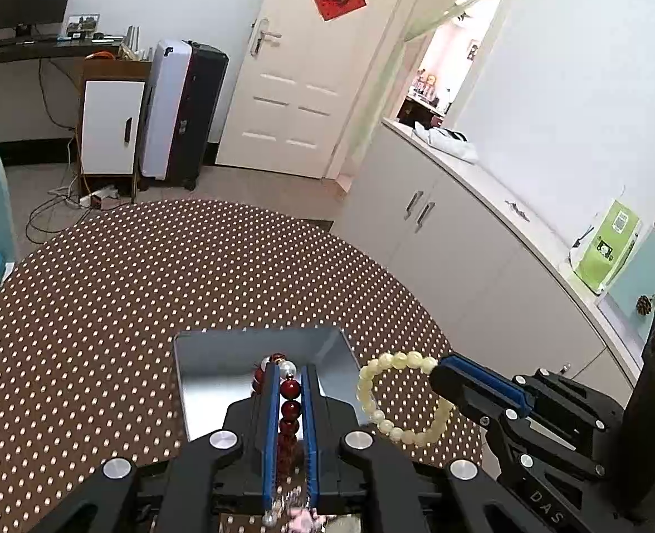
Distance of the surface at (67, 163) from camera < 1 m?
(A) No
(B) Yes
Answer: A
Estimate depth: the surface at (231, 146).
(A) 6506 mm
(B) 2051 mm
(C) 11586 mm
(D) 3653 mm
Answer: B
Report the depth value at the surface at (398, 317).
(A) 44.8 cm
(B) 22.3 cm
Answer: A
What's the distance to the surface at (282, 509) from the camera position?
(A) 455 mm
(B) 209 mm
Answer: B
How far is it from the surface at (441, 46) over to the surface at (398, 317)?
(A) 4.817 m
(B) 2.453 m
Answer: A
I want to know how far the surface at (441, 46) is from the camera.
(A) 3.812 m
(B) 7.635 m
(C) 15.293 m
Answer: A
